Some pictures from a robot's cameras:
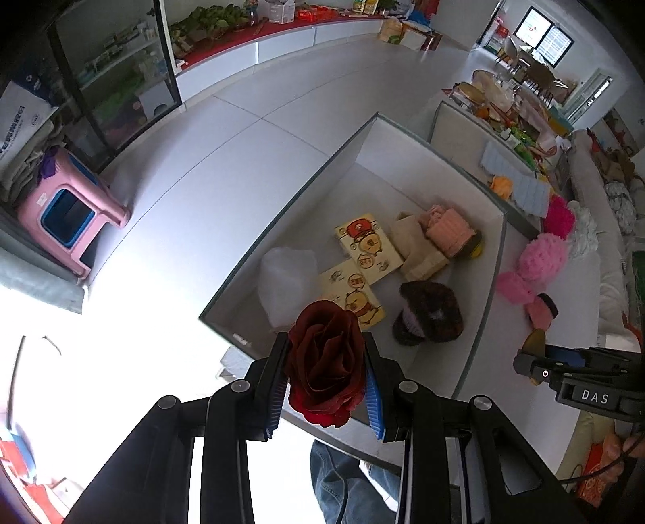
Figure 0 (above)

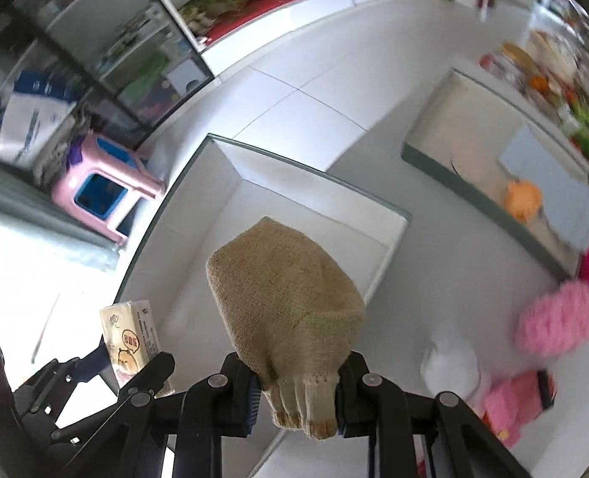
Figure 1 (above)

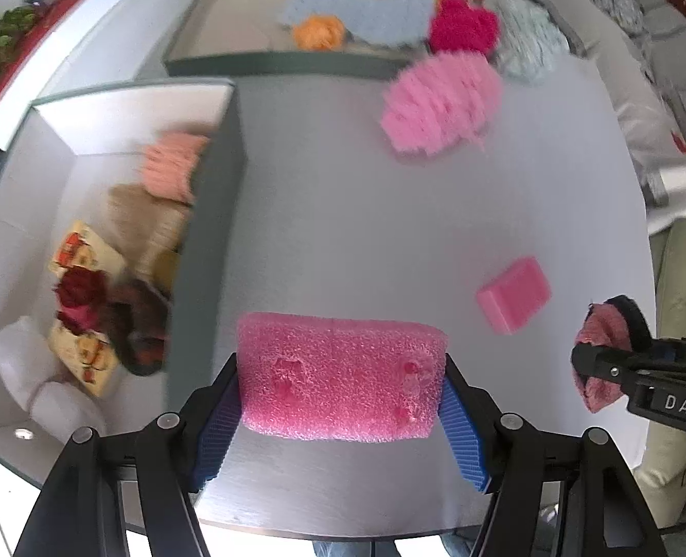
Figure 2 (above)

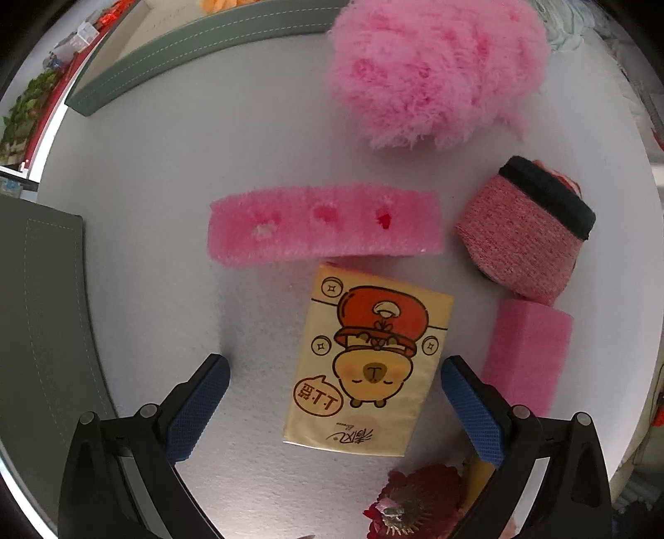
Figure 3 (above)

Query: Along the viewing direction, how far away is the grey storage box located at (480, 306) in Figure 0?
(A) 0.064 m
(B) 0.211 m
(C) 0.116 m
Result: (B)
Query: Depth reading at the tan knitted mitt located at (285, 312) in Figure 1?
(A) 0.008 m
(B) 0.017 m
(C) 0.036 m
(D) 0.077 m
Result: (D)
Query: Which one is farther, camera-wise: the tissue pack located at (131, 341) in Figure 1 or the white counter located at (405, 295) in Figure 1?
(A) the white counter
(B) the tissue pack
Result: (A)
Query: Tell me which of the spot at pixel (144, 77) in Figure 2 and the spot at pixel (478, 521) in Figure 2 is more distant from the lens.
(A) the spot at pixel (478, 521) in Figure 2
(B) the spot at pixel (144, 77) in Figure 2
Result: (B)
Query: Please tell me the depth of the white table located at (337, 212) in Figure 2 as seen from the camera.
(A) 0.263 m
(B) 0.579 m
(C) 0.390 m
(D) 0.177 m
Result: (A)
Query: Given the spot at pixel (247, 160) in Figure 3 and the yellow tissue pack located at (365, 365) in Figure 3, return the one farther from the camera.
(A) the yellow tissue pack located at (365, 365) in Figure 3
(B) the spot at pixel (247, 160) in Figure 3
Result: (B)
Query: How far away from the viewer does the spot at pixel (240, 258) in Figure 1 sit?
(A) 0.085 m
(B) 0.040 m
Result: (A)
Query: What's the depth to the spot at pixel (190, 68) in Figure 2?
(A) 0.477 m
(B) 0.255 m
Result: (B)
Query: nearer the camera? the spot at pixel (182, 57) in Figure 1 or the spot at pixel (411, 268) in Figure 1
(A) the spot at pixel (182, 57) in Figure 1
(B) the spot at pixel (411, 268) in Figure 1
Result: (B)
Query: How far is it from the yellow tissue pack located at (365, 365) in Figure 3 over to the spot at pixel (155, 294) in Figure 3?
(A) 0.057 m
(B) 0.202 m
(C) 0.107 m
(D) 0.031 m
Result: (C)
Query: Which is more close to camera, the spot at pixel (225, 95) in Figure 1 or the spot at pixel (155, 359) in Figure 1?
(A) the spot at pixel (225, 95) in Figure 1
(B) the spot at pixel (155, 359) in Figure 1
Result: (B)
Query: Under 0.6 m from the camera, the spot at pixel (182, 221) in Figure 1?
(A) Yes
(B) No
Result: (A)
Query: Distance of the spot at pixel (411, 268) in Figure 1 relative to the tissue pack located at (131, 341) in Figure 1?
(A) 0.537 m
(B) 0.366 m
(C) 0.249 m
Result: (C)
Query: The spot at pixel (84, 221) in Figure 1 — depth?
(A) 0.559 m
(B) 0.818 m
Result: (B)
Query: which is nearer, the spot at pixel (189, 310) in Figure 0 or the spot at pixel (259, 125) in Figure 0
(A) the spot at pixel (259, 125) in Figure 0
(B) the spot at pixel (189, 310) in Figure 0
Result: (B)
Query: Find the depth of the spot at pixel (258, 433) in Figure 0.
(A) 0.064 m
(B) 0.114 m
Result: (A)
